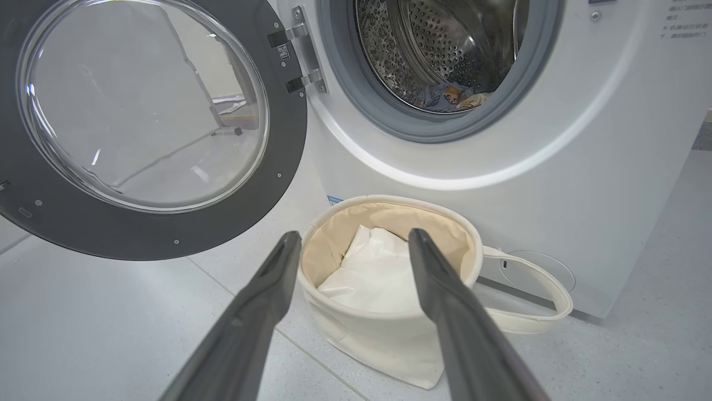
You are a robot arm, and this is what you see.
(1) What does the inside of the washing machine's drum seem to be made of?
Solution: It seems to be made of shiny metal with small holes in it.
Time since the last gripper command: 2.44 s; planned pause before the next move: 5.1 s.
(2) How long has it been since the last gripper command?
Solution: It has been 2.44 s since the last gripper command.
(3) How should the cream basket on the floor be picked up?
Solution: Grip it gently by its strap or rim and keep it upright so the contents don't fall out.
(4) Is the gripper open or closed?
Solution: It is open.
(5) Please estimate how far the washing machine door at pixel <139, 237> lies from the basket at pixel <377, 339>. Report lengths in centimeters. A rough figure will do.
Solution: 39
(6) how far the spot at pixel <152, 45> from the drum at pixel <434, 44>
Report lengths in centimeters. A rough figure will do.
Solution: 62
